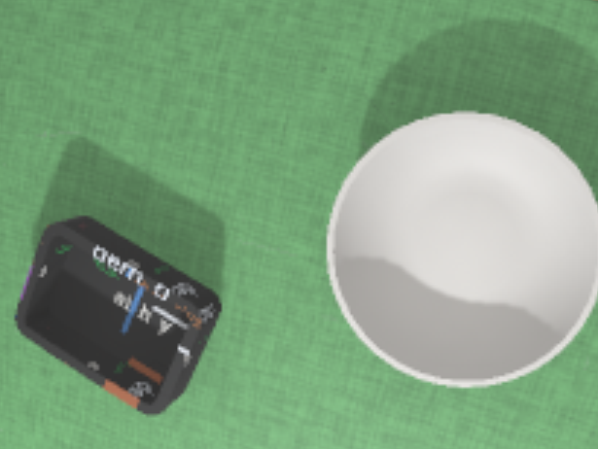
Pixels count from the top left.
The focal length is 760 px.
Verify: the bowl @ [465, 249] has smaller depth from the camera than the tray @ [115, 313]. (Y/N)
Y.
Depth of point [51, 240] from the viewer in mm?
Maybe 367 mm.
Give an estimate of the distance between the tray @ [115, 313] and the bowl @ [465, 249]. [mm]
Roughly 182 mm in a straight line.
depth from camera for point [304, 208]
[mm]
I'd say 360 mm.
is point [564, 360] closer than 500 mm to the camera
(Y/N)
Y.
